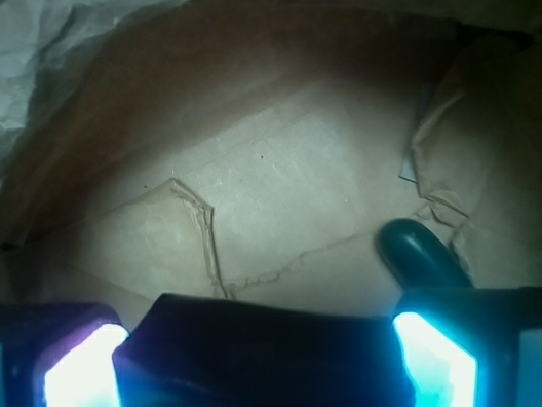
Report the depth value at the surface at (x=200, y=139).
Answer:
Approximately 15.8 centimeters
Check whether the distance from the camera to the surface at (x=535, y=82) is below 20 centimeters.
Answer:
Yes
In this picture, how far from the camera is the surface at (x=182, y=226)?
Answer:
Approximately 15.8 centimeters
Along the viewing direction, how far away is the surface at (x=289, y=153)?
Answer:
Approximately 15.8 centimeters
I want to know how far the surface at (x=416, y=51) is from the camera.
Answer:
Approximately 15.4 centimeters
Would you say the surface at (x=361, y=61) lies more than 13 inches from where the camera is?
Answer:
No
